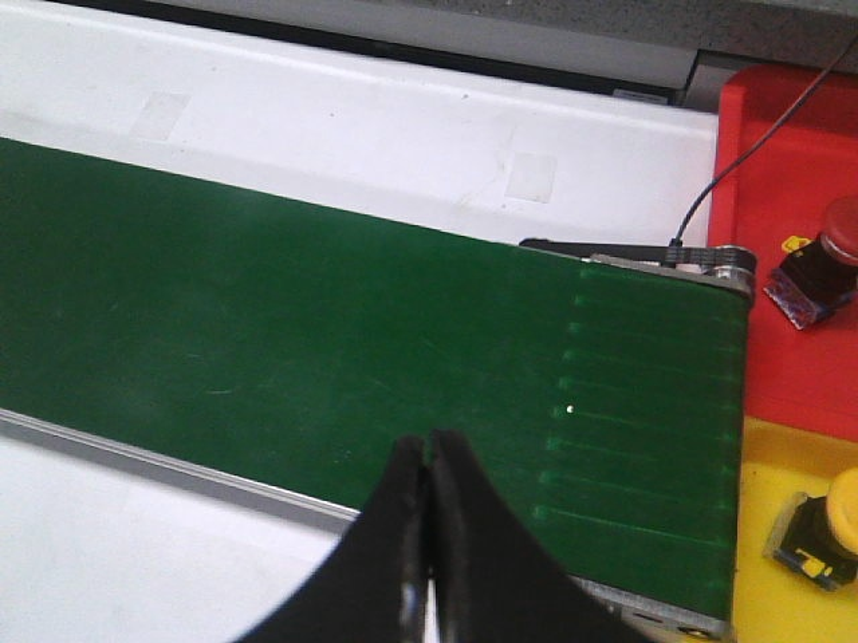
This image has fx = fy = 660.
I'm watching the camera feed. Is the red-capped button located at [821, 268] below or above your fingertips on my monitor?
above

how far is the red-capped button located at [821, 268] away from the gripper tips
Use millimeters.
314 mm

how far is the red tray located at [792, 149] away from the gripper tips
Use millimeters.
437 mm

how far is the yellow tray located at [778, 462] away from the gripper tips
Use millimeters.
292 mm

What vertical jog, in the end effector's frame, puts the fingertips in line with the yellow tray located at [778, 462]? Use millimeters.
down: 124 mm

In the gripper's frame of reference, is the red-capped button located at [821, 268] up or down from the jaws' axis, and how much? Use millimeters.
down: 33 mm

